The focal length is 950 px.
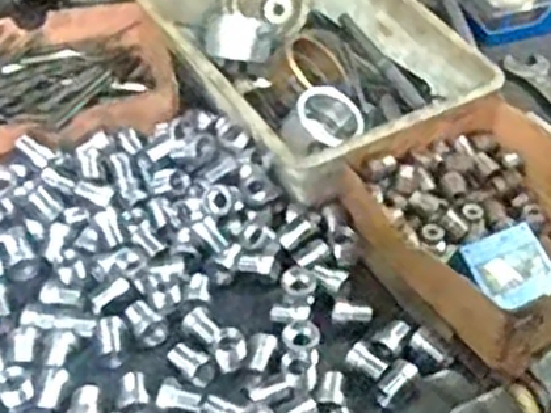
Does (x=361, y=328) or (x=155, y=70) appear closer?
(x=361, y=328)

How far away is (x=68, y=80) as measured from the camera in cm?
70.4

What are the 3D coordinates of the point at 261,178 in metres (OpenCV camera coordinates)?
(-0.009, -0.018, 0.623)

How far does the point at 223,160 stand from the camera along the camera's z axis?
2.062ft

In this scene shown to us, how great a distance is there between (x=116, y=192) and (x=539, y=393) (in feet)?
1.191

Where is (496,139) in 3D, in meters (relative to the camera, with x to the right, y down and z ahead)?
(0.153, -0.046, 0.646)

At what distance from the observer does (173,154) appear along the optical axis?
0.636 m

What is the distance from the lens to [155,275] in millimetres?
586

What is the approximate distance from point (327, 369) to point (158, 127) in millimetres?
216

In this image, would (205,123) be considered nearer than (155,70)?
Yes

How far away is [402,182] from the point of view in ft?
1.999

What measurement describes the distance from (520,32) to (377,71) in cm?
14.8

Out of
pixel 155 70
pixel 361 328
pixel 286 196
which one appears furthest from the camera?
pixel 155 70

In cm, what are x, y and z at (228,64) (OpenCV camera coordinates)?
(-3.4, -10.4, 69.6)

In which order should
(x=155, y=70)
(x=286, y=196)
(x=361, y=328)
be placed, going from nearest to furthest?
(x=361, y=328), (x=286, y=196), (x=155, y=70)

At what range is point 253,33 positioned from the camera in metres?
0.682

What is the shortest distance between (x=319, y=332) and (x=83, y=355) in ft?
0.439

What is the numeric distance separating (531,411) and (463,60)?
0.374 m

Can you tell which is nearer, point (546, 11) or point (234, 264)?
point (234, 264)

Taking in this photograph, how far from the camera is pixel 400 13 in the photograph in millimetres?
706

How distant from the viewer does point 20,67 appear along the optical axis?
0.695m

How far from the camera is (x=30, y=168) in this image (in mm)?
621

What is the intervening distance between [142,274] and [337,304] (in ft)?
0.399
